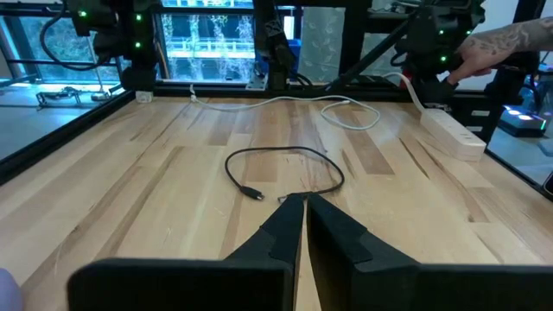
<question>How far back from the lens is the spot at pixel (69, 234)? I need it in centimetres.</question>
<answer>29.9 centimetres.</answer>
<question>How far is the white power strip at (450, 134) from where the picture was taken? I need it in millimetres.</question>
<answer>499 millimetres.</answer>
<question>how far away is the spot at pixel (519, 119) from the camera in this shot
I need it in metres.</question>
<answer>2.634 metres.</answer>
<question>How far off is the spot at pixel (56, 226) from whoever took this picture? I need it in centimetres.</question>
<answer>31.0 centimetres.</answer>
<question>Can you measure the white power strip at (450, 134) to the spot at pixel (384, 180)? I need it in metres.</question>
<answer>0.193 metres.</answer>
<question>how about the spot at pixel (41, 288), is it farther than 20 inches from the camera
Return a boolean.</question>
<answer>False</answer>
